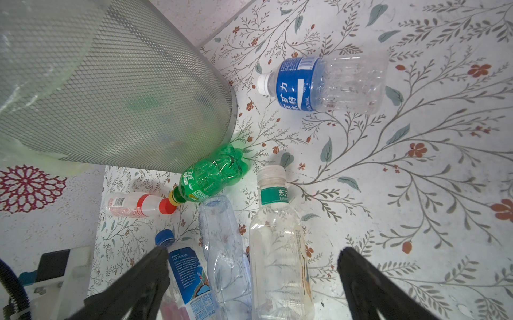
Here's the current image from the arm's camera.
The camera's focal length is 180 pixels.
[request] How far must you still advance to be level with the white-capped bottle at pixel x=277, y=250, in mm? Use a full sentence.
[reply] Depth-wise, along the approach, the white-capped bottle at pixel x=277, y=250 lies in front of the fingers by 72 mm.
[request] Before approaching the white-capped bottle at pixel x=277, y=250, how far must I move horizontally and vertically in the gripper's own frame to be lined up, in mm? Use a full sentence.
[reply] Aligning the claw with the white-capped bottle at pixel x=277, y=250 in the end effector's frame takes 24 mm right and 86 mm down.
